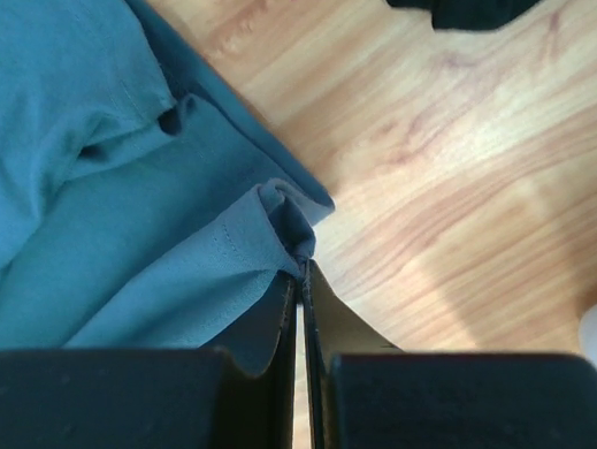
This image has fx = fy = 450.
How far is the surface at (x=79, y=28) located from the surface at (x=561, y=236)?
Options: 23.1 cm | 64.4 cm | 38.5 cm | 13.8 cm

23.1 cm

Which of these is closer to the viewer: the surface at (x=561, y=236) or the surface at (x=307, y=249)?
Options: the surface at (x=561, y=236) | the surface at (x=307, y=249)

the surface at (x=307, y=249)

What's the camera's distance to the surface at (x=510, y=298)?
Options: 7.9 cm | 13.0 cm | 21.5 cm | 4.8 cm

21.5 cm

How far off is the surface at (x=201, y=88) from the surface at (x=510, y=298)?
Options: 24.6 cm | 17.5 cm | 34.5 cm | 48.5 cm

17.5 cm

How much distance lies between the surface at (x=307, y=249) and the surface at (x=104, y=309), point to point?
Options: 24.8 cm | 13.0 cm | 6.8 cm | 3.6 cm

13.0 cm

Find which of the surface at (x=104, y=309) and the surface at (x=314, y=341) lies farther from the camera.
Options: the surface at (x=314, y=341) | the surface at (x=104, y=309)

the surface at (x=104, y=309)

